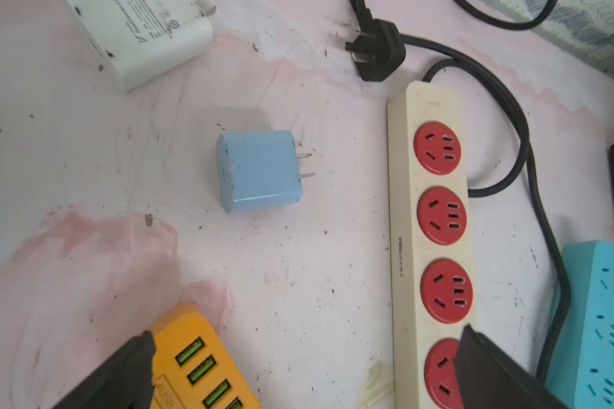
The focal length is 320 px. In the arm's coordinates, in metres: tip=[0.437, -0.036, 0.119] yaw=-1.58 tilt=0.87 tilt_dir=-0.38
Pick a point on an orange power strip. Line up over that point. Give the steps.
Orange power strip: pixel (196, 384)
Going straight down, the gripper lands at: (239, 324)
Error right in the picture ≈ -0.024 m
Error up in the picture ≈ -0.019 m
Picture right, in the arm's axes = (cos(yaw), sin(yaw)) = (cos(-1.58), sin(-1.58)) = (-0.009, -1.000)
Picture up, in the arm's axes = (-sin(yaw), cos(yaw)) = (1.000, -0.009)
Move = error right * picture right + error up * picture up = -0.024 * (-0.009, -1.000) + (-0.019) * (1.000, -0.009) = (-0.019, 0.024) m
Goal = tip + move = (0.437, -0.036) + (-0.019, 0.024) = (0.418, -0.012) m
Distance to move = sqrt((-0.019)^2 + 0.024^2) = 0.031 m
Lined up before moving (within 0.02 m)? 0.031 >= 0.02, so no
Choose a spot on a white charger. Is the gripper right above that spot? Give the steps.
White charger: pixel (144, 25)
Going straight down, the gripper lands at: (239, 324)
Error right in the picture ≈ -0.065 m
Error up in the picture ≈ 0.138 m
Picture right, in the arm's axes = (cos(yaw), sin(yaw)) = (cos(-1.58), sin(-1.58)) = (-0.009, -1.000)
Picture up, in the arm's axes = (-sin(yaw), cos(yaw)) = (1.000, -0.009)
Move = error right * picture right + error up * picture up = -0.065 * (-0.009, -1.000) + 0.138 * (1.000, -0.009) = (0.139, 0.064) m
Goal = tip + move = (0.437, -0.036) + (0.139, 0.064) = (0.576, 0.028) m
Distance to move = sqrt(0.139^2 + 0.064^2) = 0.153 m
Lined up (within 0.02 m)? 0.153 >= 0.02, so no
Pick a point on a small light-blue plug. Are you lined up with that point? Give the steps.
Small light-blue plug: pixel (258, 170)
Going straight down, the gripper lands at: (239, 324)
Error right in the picture ≈ -0.001 m
Error up in the picture ≈ 0.074 m
Picture right, in the arm's axes = (cos(yaw), sin(yaw)) = (cos(-1.58), sin(-1.58)) = (-0.009, -1.000)
Picture up, in the arm's axes = (-sin(yaw), cos(yaw)) = (1.000, -0.009)
Move = error right * picture right + error up * picture up = -0.001 * (-0.009, -1.000) + 0.074 * (1.000, -0.009) = (0.074, 0.000) m
Goal = tip + move = (0.437, -0.036) + (0.074, 0.000) = (0.511, -0.036) m
Distance to move = sqrt(0.074^2 + 0.000^2) = 0.074 m
Lined up (within 0.02 m)? 0.074 >= 0.02, so no
